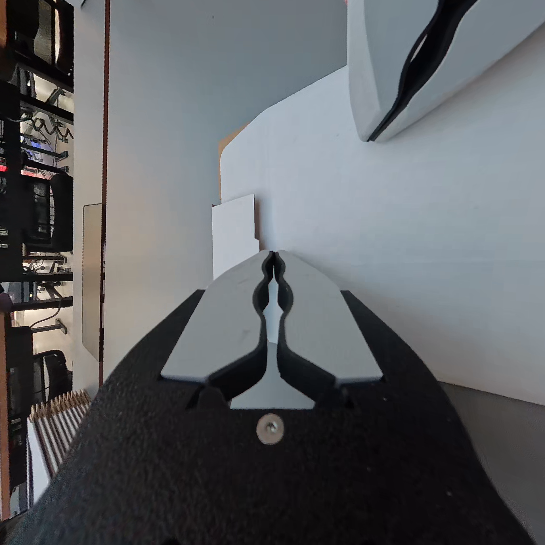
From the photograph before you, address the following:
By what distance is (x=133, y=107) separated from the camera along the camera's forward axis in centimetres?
27.6

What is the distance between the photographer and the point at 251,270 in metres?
0.11

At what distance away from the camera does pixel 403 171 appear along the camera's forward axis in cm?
10.7

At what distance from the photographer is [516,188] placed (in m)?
0.09

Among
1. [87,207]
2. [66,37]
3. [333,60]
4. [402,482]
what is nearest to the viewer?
[402,482]

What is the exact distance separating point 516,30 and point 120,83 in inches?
15.47

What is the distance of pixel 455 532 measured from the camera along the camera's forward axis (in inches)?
1.45

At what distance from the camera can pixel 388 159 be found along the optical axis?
110mm

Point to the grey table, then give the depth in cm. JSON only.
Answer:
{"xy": [176, 88], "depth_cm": 22.0}

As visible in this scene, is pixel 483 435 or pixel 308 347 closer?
pixel 308 347

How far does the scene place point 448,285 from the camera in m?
0.10

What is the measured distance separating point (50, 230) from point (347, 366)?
242.0cm

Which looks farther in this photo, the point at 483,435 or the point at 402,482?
the point at 483,435

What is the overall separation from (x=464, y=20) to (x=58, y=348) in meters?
5.13

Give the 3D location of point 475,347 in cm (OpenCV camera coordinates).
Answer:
(8.2, 3.0, 9.3)

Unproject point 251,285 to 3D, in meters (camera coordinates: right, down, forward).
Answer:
(-0.009, 0.005, 0.098)

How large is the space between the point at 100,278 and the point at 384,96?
429mm

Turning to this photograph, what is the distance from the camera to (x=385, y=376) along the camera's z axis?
63 millimetres
